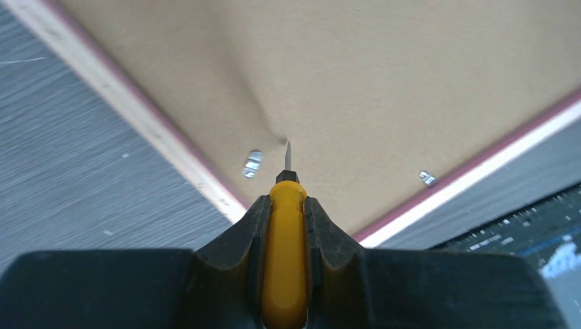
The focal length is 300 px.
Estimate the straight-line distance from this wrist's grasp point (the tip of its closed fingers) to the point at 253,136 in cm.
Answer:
7.5

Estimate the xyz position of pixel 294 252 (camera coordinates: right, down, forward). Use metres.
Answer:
(0.002, 0.028, 0.096)

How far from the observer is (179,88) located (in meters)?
0.19

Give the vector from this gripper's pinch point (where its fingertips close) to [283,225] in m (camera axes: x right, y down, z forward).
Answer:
(0.000, 0.004, -0.041)

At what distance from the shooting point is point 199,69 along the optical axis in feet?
0.60

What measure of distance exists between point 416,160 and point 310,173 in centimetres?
9.0

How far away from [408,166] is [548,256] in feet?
0.82

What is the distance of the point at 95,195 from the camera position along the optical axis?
0.21 m

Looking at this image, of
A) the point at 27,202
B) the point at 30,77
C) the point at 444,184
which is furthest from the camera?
the point at 444,184

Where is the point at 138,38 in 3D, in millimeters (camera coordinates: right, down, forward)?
(-88, -74, 170)

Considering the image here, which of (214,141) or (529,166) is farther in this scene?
(529,166)

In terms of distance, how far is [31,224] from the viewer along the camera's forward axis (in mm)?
216

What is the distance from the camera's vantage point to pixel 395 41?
0.646ft

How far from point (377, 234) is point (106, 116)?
23.9cm

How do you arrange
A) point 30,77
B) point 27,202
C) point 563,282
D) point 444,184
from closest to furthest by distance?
1. point 30,77
2. point 27,202
3. point 444,184
4. point 563,282

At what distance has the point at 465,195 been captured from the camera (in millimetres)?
282

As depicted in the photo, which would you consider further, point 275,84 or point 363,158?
point 363,158

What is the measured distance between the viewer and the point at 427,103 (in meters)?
0.22

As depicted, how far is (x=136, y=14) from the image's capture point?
0.17 meters

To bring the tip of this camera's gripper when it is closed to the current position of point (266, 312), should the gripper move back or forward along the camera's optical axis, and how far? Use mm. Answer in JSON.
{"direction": "back", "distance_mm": 67}

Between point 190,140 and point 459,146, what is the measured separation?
213 millimetres

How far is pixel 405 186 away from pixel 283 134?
0.12m

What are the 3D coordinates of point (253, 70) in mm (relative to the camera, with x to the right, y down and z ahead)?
(-23, -62, 189)

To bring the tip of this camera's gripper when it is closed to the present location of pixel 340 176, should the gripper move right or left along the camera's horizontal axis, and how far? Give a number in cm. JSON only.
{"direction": "right", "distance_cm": 4.3}

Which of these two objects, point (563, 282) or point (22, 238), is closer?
point (22, 238)

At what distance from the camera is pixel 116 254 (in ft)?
0.11

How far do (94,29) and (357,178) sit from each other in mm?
201
